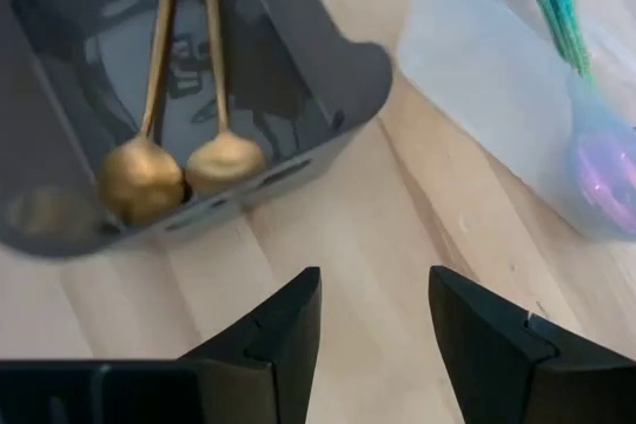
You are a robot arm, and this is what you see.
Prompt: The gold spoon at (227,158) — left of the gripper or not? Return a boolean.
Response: true

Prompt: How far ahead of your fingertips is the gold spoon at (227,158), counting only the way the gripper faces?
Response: 81 mm

